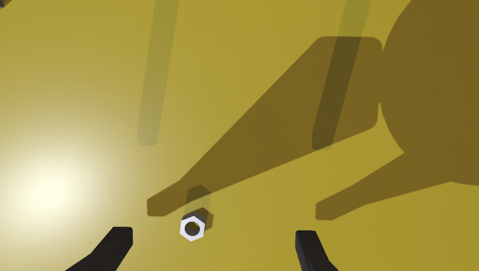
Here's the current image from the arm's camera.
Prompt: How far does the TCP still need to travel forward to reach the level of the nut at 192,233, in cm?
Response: 1.3 centimetres

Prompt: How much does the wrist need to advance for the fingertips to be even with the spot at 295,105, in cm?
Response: 1.4 centimetres

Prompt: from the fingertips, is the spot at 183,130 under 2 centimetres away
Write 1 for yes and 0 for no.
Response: 0

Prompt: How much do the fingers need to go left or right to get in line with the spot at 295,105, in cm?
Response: right: 3.1 centimetres

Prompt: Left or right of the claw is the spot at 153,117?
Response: left

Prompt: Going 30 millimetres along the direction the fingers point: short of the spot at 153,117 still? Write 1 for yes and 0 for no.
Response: 0

